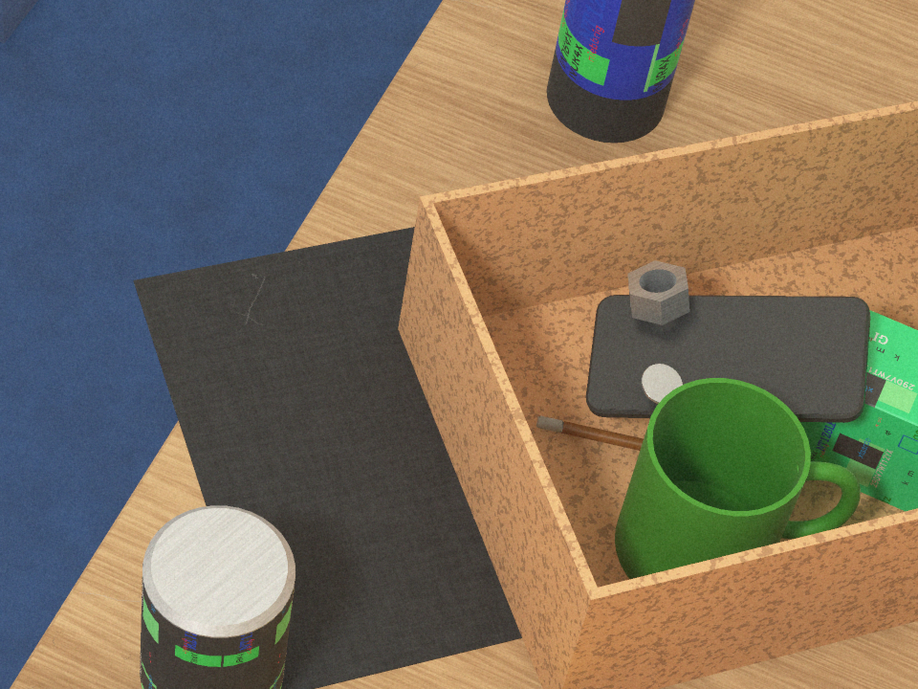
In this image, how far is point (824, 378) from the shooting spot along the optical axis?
130.7 cm

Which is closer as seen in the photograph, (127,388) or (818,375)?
(818,375)

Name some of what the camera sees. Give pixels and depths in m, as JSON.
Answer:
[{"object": "can", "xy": [216, 602], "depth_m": 1.157}, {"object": "nut", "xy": [658, 292], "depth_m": 1.355}]

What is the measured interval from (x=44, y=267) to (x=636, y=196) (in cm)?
127.3

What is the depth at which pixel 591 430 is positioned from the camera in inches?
53.76

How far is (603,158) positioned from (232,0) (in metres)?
1.356

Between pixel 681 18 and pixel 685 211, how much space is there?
0.124 metres

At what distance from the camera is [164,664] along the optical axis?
1189mm

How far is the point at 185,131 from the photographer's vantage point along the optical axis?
2657mm

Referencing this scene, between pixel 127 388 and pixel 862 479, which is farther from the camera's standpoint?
pixel 127 388

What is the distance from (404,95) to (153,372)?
1004mm

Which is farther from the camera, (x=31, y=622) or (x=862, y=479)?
(x=31, y=622)

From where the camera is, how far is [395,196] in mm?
1464

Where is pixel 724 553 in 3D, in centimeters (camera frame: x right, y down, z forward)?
(13.8, 10.9, 126.1)

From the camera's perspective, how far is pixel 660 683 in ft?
4.196

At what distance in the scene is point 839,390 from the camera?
4.271 ft

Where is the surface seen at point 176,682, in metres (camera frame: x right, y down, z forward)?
(-0.140, 0.167, 1.195)

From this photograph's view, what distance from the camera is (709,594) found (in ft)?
3.972
